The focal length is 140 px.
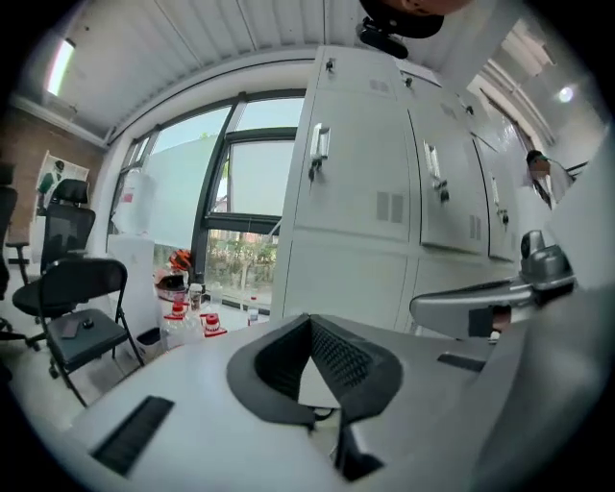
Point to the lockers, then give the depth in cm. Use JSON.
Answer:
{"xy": [356, 191], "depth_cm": 29.6}

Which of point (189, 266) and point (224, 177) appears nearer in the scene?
point (189, 266)

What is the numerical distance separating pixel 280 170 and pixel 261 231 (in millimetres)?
556

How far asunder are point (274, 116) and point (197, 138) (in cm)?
92.1

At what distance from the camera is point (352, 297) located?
29.2cm

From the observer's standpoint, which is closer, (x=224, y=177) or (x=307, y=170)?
(x=307, y=170)

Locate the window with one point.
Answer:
[216,183]

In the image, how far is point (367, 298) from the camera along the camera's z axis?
0.946ft

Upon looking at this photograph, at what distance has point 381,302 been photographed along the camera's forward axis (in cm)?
28.5

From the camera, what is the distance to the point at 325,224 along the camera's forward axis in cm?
30.0

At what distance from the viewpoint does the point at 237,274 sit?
1.115 meters

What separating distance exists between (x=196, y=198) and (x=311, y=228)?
1.390 metres

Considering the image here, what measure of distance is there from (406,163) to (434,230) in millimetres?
172

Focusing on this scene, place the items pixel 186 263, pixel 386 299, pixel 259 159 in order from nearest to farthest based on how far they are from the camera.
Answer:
pixel 386 299
pixel 186 263
pixel 259 159

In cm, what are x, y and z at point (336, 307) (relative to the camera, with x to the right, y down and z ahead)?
(6.3, 13.5, 29.4)

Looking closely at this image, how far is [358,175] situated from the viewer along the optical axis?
0.296 metres

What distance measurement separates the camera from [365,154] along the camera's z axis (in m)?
0.296

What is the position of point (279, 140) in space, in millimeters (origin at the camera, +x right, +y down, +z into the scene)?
(-249, -925, 1106)

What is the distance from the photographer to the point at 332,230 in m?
0.299
